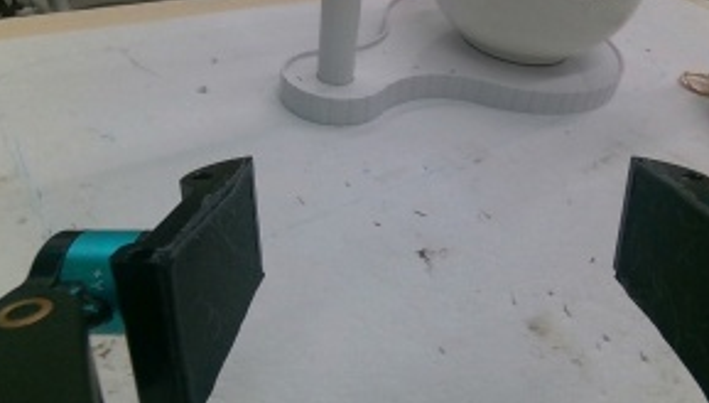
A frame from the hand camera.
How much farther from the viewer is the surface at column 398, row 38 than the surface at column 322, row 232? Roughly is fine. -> 13 centimetres
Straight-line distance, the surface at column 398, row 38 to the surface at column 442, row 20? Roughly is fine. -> 5 centimetres
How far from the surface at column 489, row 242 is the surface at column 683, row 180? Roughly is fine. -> 13 centimetres
